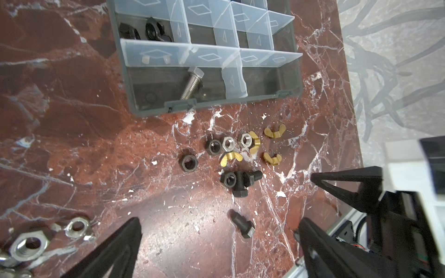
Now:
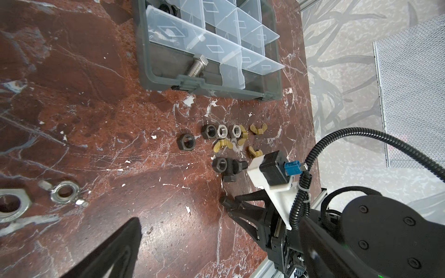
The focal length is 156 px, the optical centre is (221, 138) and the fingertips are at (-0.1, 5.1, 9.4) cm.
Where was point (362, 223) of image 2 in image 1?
out of view
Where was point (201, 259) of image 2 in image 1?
[215, 274]
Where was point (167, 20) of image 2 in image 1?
[146, 46]
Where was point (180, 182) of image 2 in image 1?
[186, 203]
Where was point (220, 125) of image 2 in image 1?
[226, 137]
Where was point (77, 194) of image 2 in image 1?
[88, 227]
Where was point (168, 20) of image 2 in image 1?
[147, 46]
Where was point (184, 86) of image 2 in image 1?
[174, 111]
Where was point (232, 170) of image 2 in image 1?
[243, 184]
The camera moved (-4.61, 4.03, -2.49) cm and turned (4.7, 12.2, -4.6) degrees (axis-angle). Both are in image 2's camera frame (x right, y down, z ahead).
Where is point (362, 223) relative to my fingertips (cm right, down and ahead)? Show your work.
In image 1: out of view, so can't triangulate
Depth ≈ 13.4 cm
Right of the camera ≈ 12.1 cm
Down from the camera ≈ 6.9 cm
From the fingertips = (right, down, depth) - fingertips = (12.1, 6.9, 13.4) - (-0.1, 5.1, 9.4) = (12.2, 1.8, 4.0) cm
Would the fingertips close on that exact spot? no
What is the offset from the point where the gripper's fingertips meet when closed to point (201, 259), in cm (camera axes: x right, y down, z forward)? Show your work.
In image 1: (215, 274)
Lens distortion: small
With the camera's turn undone = (215, 274) rotated by (-4.7, -12.2, 4.6) degrees = (166, 302)
Parallax in y = 302 - 259 = 43 px
Pixels from centre = 302 - 138 = 164 px
Depth = (focal length * move down - pixels from centre * move ahead) / parallax = (156 * 4.03 - 164 * (-2.49)) / 43 = (628.68 - (-408.36)) / 43 = 1037.04 / 43 = 24.1 cm
Right of the camera ≈ -3.1 cm
Down from the camera ≈ 17.5 cm
From the fingertips = (right, down, depth) - fingertips = (-3.1, 17.5, 24.1) - (-0.1, 5.1, 9.4) = (-3.0, 12.4, 14.7) cm
Would the fingertips close on that exact spot? no
